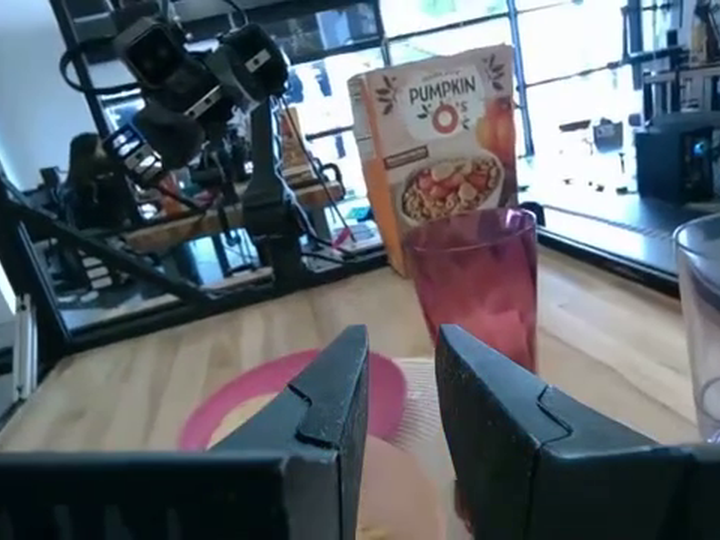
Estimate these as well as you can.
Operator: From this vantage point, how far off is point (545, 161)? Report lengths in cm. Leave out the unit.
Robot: 439
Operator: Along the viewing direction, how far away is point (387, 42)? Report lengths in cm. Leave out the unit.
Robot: 402
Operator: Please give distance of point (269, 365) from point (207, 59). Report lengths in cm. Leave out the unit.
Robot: 31
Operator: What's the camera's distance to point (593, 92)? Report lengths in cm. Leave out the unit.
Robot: 405
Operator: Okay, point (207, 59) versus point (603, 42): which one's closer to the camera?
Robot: point (207, 59)
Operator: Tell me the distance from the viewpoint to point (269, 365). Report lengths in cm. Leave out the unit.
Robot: 52
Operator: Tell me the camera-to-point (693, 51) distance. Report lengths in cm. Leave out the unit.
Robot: 329
